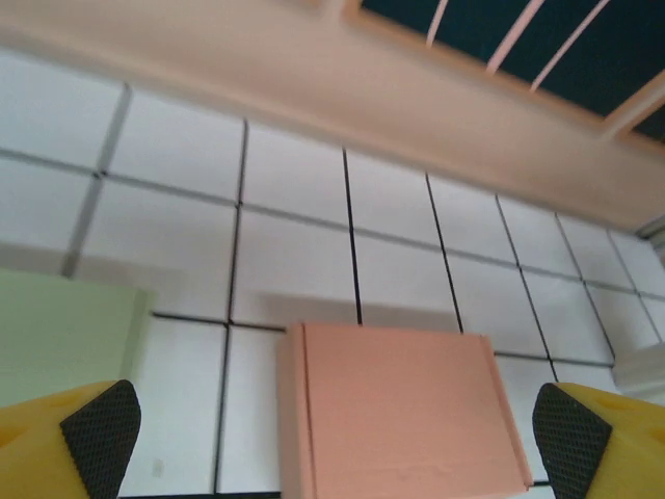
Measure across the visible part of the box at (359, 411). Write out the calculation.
True size ≈ 15.5 cm
Endpoints: (278, 411), (509, 411)
Size in the image = 509 - 278 = 231 px
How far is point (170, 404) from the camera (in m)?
0.234
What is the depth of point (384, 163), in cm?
43.0
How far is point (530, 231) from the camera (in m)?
0.479
